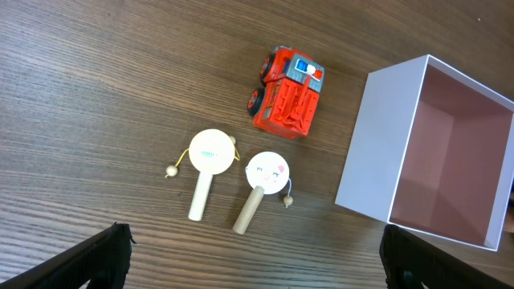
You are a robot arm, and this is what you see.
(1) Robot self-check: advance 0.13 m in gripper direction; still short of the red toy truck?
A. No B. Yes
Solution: B.
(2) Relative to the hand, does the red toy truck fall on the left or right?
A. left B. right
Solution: B.
